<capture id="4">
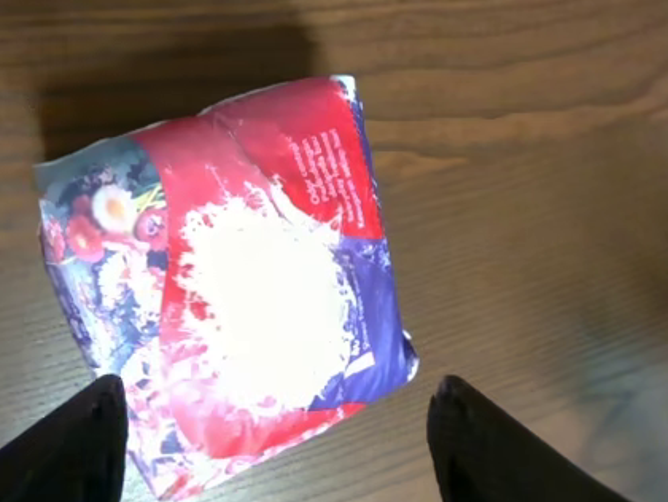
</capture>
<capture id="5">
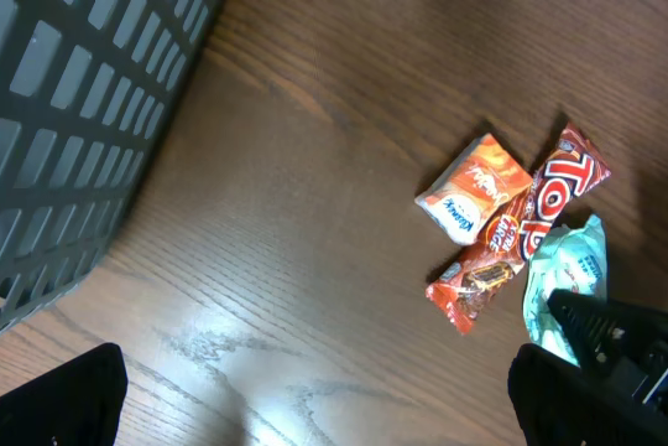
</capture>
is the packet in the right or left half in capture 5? right
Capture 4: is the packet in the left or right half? left
